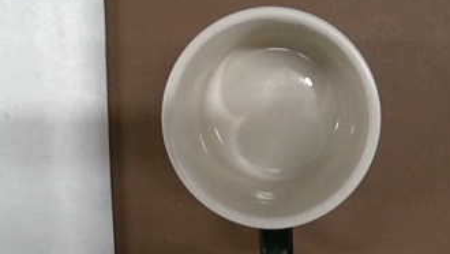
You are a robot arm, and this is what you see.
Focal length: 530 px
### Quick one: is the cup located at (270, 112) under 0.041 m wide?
no

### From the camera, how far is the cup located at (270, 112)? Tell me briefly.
The estimated depth of the cup located at (270, 112) from the camera is 30.9 cm.

